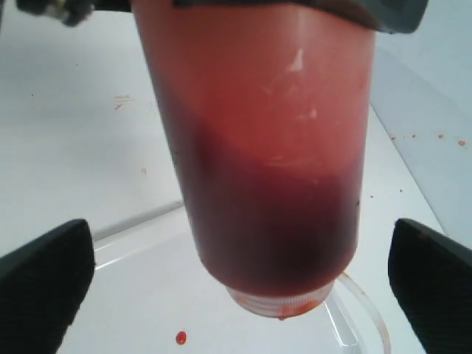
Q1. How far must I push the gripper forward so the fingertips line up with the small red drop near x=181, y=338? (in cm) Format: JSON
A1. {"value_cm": 11.5}

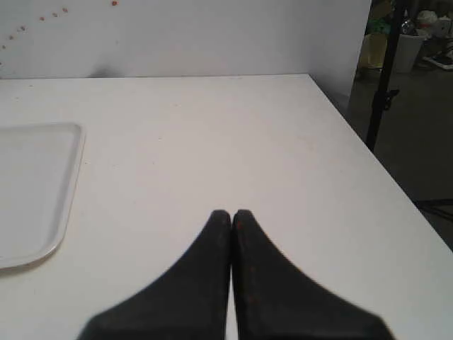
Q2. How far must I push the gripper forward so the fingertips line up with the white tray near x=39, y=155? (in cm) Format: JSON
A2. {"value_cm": 33.7}

